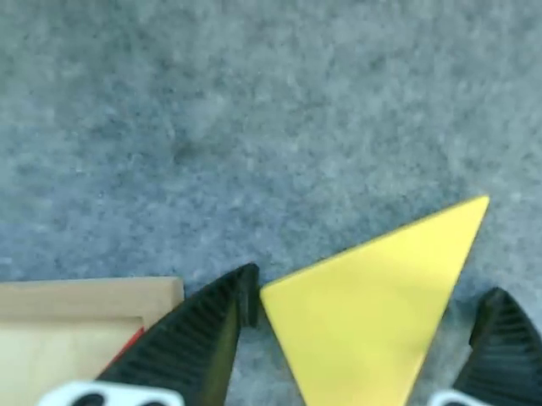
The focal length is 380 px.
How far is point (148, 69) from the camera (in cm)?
12.0
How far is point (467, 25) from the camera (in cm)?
10.9
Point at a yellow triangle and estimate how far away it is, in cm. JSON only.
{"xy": [354, 317], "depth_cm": 10.7}
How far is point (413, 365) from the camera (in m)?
0.106
